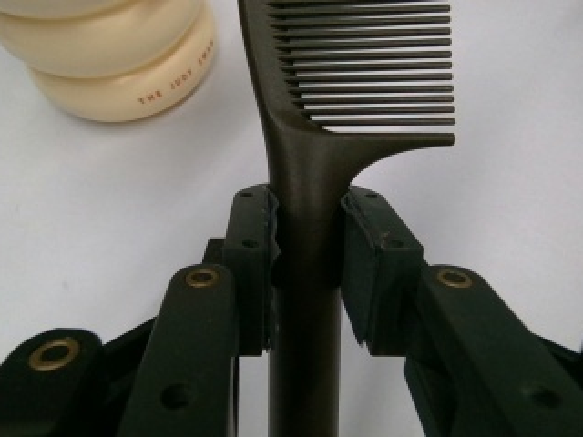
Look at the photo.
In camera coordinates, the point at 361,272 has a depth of 85 millimetres.
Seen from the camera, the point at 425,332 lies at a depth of 72 millimetres.
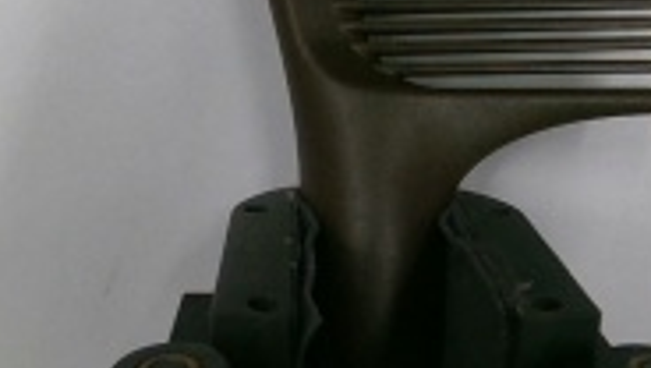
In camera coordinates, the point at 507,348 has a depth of 72 millimetres.
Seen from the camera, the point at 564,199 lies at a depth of 107 millimetres.
